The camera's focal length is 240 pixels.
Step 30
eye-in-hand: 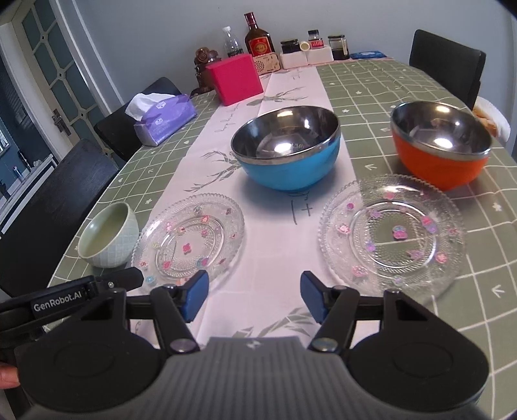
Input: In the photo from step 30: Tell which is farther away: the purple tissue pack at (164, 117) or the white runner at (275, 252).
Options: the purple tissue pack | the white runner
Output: the purple tissue pack
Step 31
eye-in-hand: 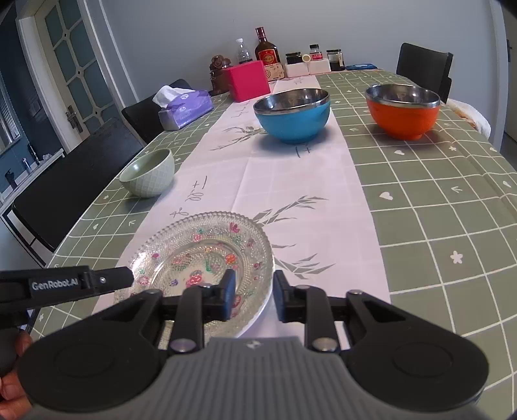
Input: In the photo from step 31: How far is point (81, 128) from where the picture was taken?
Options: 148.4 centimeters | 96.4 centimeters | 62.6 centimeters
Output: 148.4 centimeters
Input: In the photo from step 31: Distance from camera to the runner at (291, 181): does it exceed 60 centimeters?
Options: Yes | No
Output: No
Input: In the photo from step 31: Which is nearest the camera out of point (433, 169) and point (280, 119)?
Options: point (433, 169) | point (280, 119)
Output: point (433, 169)
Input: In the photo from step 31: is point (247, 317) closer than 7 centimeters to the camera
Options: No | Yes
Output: No
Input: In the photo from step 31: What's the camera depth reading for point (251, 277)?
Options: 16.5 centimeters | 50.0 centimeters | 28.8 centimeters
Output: 16.5 centimeters
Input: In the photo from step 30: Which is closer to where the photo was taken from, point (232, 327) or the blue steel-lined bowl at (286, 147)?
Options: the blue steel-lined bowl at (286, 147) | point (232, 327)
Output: point (232, 327)
